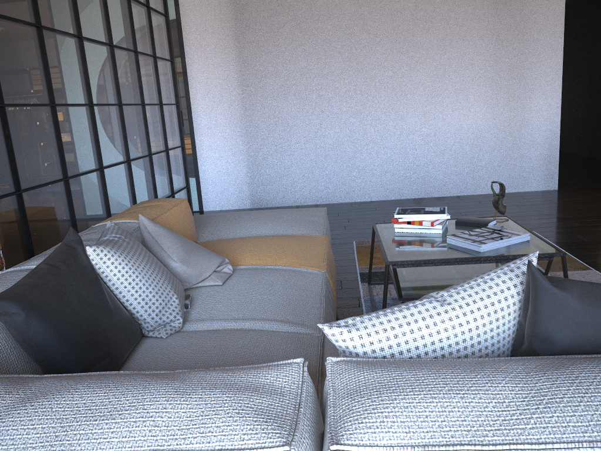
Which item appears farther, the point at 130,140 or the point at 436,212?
the point at 130,140

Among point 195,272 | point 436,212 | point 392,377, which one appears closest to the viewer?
point 392,377

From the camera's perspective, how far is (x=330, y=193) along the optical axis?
5860mm

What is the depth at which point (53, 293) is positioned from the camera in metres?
1.37

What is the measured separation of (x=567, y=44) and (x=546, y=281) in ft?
30.0

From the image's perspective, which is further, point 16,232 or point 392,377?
point 16,232

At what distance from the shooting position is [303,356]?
1540 millimetres

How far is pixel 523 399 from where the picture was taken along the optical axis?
760 millimetres

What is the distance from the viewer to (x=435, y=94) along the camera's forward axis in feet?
18.2

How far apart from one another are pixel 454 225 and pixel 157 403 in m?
2.28

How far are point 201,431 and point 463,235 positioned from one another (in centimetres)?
196

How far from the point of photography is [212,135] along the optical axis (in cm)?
579

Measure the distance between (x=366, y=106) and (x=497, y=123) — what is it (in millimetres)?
1414

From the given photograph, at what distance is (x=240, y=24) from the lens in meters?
5.50

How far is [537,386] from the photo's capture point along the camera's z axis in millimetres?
781

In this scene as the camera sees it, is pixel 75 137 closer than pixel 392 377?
No

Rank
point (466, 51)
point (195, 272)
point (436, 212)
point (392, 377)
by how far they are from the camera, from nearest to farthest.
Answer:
point (392, 377) → point (195, 272) → point (436, 212) → point (466, 51)

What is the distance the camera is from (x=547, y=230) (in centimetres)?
410

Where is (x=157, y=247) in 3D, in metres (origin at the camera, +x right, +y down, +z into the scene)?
(-0.57, 0.07, 2.06)

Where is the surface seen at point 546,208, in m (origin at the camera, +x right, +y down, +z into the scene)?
(2.29, -0.19, 4.86)

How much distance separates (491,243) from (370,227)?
7.60 ft

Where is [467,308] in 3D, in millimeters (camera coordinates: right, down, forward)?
(321, 152, 1001)

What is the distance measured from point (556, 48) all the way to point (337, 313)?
13.9ft
